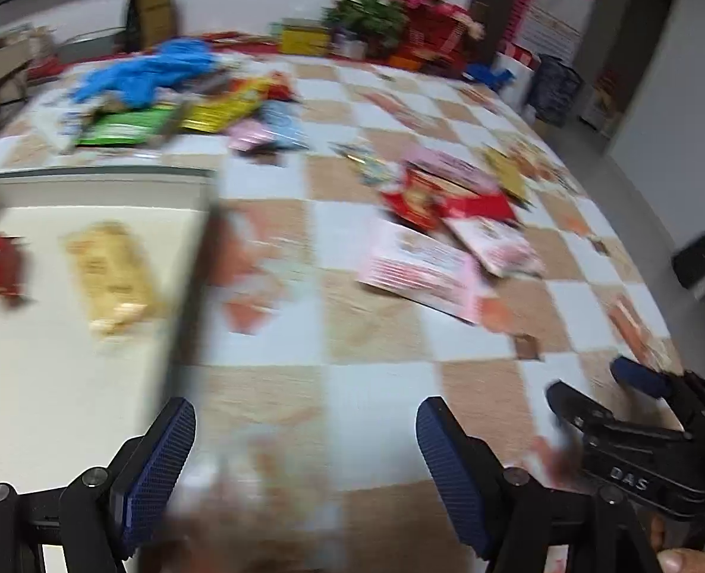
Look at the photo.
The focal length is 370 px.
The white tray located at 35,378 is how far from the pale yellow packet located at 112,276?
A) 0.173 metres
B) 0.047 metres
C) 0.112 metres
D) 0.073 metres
D) 0.073 metres
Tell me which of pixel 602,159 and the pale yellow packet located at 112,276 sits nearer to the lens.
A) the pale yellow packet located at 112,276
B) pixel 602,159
A) the pale yellow packet located at 112,276
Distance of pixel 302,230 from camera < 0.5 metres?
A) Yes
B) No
A) Yes
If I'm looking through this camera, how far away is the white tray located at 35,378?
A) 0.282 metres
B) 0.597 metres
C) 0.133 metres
C) 0.133 metres
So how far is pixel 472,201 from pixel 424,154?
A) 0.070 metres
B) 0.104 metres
A) 0.070 metres
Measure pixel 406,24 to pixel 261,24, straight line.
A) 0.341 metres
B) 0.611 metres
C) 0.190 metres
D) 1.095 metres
B) 0.611 metres
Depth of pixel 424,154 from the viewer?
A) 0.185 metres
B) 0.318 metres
B) 0.318 metres
